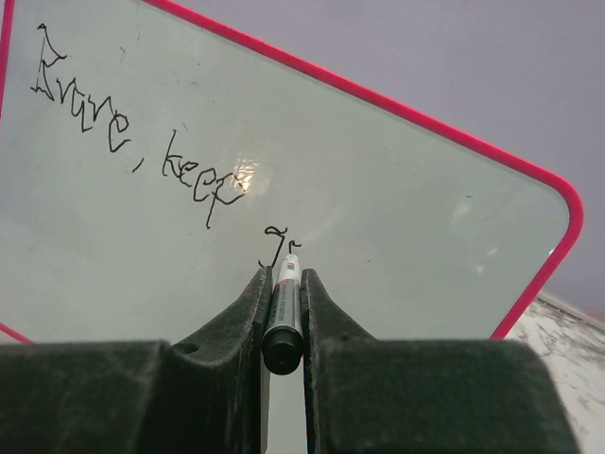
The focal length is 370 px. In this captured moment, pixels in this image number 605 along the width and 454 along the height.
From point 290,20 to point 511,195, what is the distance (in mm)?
479

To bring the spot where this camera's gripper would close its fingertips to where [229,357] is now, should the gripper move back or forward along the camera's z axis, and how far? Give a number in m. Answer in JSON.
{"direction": "back", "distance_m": 0.086}

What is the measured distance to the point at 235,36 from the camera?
0.640 feet

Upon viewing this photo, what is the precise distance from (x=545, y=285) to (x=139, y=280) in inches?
24.76

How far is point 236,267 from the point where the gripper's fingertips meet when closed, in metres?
0.088

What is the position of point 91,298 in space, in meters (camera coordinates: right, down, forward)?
(-0.154, 0.049, 0.264)

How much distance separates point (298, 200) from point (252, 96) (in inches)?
2.45

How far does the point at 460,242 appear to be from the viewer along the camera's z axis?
0.638ft

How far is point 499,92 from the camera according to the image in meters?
0.496

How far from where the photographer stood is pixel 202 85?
0.676 ft

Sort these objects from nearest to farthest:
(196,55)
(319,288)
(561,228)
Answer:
1. (319,288)
2. (561,228)
3. (196,55)

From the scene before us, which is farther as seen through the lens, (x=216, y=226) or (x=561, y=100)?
(x=561, y=100)

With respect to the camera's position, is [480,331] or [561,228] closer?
[561,228]

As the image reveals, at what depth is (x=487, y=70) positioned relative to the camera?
488 mm

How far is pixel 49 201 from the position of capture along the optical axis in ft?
0.824

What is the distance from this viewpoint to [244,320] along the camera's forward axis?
0.094 meters

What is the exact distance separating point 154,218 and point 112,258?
0.152 ft

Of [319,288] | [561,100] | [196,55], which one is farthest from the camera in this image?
[561,100]

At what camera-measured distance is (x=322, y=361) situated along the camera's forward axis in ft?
0.129

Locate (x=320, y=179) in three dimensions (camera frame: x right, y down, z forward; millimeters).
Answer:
(8, -28, 204)

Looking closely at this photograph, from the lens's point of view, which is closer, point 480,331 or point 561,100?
point 480,331

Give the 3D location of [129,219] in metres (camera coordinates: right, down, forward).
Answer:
(-0.114, -0.006, 0.239)

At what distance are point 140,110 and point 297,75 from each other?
0.321ft

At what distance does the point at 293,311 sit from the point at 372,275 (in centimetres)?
11.1

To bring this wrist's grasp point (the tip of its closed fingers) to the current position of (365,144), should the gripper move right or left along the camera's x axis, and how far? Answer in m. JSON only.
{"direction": "right", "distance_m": 0.037}

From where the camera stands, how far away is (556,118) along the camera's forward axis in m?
0.488

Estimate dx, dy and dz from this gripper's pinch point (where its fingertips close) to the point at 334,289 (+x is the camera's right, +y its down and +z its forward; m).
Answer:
(0.023, 0.016, 0.069)
